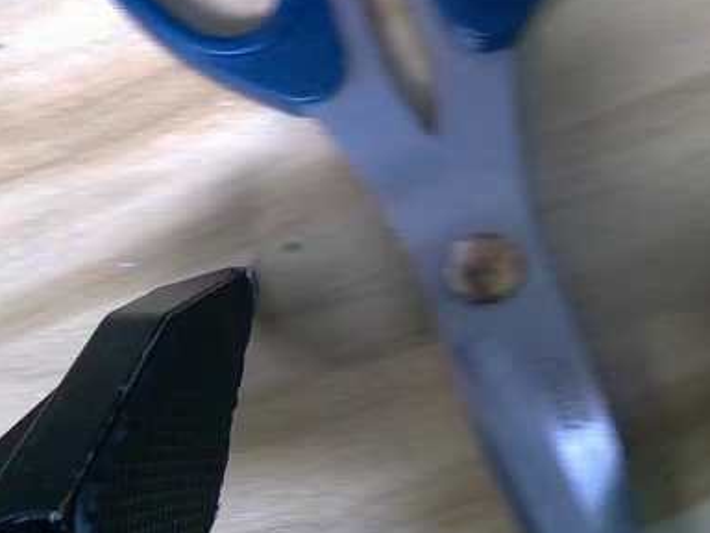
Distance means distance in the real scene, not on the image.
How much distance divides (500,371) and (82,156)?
0.220 ft

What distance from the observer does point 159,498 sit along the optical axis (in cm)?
7.4

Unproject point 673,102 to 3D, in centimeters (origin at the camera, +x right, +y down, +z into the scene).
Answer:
(4.6, -2.4, 10.1)

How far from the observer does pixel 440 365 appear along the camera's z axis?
0.104m

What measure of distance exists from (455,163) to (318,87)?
22 millimetres

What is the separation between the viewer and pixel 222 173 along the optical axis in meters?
0.108

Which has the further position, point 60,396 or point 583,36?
point 583,36

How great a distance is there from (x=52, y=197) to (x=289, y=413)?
1.83 inches

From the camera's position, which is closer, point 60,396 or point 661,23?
point 60,396

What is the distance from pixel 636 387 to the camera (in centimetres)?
10.0

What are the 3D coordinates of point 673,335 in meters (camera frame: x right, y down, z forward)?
(0.045, 0.010, 0.101)

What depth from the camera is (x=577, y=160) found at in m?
0.101

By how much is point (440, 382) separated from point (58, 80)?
0.070m

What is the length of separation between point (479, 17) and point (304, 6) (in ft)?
0.080

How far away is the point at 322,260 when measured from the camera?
0.351ft

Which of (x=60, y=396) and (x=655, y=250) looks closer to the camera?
(x=60, y=396)

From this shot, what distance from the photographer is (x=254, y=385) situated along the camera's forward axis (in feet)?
0.356

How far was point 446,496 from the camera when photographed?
0.106 meters

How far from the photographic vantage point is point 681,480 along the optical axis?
0.327ft

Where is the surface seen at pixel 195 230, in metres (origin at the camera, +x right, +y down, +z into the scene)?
(-0.023, -0.005, 0.109)

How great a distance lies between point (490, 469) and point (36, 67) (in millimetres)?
87
